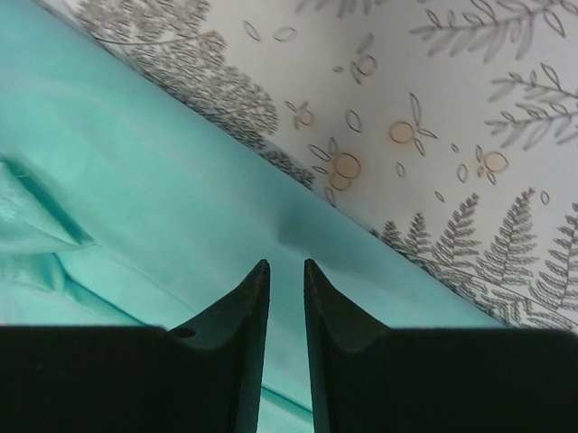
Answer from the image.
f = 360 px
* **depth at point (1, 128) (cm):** 17.7
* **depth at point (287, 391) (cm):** 22.3
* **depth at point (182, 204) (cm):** 16.7
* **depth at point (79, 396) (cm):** 3.0
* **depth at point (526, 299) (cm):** 14.7
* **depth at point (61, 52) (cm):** 14.5
